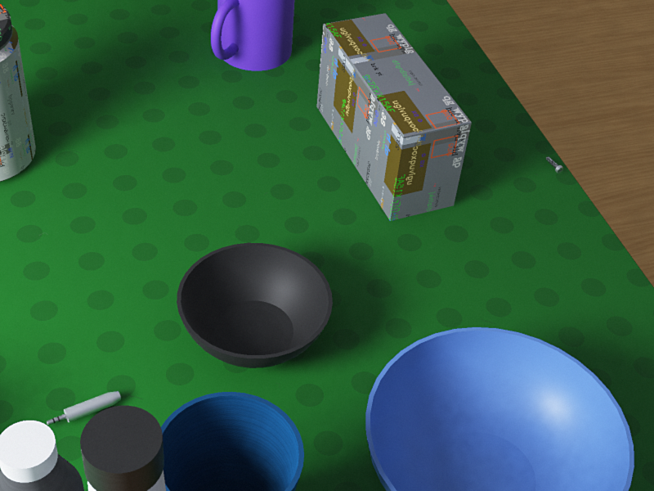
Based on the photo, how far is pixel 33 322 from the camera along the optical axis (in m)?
0.814

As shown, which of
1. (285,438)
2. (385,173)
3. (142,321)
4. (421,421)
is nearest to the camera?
(285,438)

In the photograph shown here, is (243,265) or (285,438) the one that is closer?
(285,438)

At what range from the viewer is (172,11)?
112.8 cm

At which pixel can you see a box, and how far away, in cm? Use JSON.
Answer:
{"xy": [391, 115], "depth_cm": 87.3}

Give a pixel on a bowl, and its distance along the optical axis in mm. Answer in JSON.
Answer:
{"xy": [254, 304], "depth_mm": 838}

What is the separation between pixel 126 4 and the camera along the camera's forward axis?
1.132 m

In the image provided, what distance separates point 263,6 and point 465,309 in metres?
0.366

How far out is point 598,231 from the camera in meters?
0.933

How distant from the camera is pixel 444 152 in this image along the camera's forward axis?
0.888 metres

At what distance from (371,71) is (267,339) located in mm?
259

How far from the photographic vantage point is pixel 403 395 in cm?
75.3

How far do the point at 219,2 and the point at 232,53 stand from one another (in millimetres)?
51

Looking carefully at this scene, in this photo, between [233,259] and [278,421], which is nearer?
[278,421]

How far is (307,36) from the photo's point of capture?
1.114 m

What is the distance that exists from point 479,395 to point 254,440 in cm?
19.4

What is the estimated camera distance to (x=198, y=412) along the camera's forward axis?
2.119 feet

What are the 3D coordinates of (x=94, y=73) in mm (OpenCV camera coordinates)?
(-230, -170, 1042)

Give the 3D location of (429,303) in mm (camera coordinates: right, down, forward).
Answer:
(83, 47, 858)
